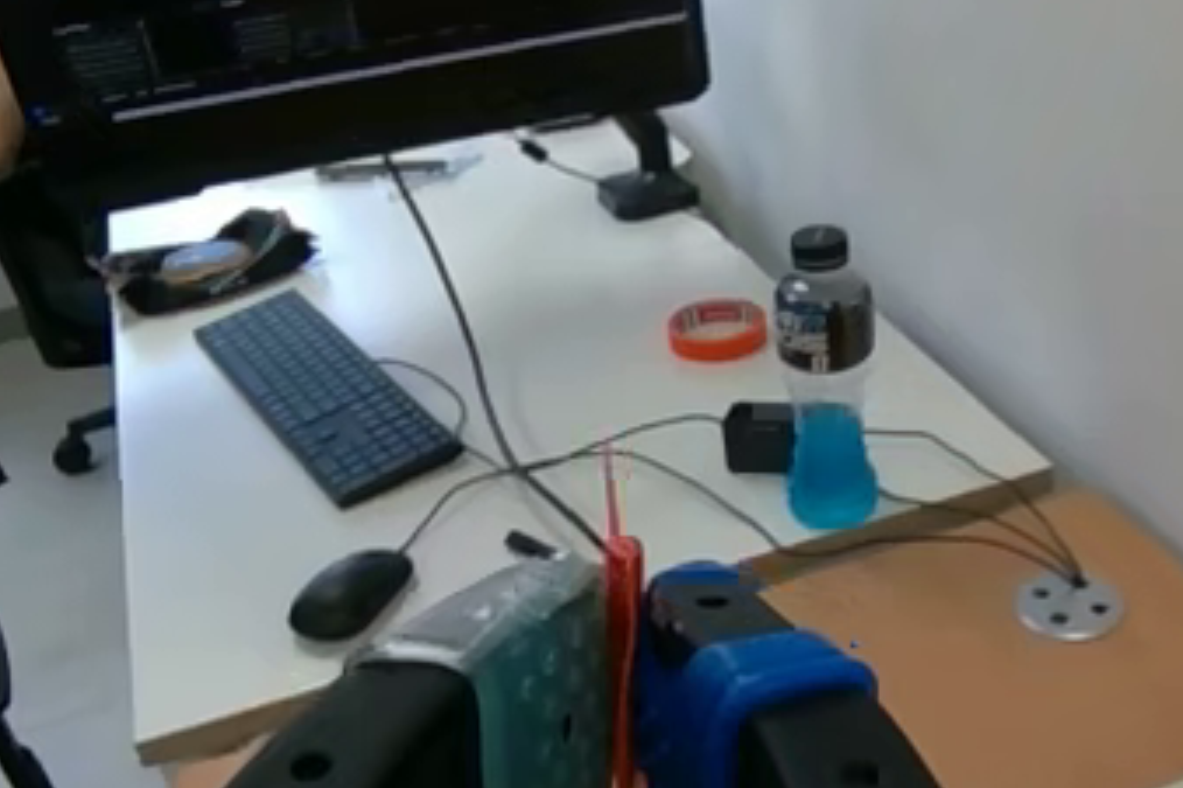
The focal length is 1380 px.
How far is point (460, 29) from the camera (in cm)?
123.0
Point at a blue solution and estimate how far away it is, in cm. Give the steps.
Location: (834, 485)
Edges: (833, 404), (833, 530)
Apparent size = 530 - 404 = 126 px
Actual size: about 9.6 cm
Depth = focal length * actual size / apparent size = 1380 * 9.6 / 126 = 105.1 cm
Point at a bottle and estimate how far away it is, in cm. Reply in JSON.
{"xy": [827, 309], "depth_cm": 91.9}
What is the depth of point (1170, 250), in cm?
90.0
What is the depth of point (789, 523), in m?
1.035
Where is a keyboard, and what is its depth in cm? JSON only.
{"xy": [323, 397], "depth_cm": 122.9}
